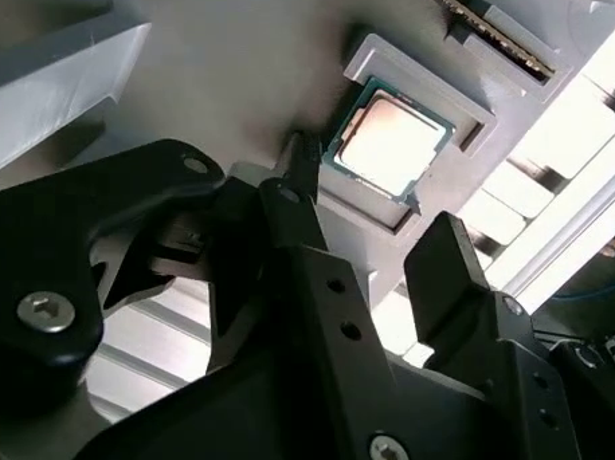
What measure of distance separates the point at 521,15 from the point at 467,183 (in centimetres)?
6.7

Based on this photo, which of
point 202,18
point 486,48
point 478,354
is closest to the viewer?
point 478,354

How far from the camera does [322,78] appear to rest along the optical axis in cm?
20.1

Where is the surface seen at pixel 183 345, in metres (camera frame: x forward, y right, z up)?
(0.280, -0.064, -0.060)

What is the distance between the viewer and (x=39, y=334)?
2.64 inches

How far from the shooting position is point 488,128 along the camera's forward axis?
0.19 m

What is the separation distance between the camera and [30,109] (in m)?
0.14

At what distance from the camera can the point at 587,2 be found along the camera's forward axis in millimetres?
181

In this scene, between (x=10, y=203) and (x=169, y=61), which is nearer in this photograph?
(x=10, y=203)

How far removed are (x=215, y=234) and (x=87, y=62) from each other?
8.6 cm

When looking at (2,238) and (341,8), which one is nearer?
(2,238)

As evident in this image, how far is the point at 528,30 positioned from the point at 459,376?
0.453 feet

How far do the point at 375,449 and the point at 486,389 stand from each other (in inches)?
1.49

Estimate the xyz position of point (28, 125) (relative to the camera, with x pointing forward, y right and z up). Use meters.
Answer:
(0.145, -0.074, 0.028)

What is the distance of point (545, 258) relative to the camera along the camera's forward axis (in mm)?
241

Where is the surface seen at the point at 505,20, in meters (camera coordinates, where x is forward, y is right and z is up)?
(0.167, 0.063, 0.067)

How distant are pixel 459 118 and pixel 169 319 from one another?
0.566 feet

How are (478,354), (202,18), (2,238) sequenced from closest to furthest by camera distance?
(2,238) → (478,354) → (202,18)

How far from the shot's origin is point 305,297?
8.6cm

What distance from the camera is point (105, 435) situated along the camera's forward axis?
0.06 m

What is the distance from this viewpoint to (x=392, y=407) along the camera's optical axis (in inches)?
2.86

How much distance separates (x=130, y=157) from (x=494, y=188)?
0.544 ft

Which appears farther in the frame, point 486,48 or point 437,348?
point 486,48
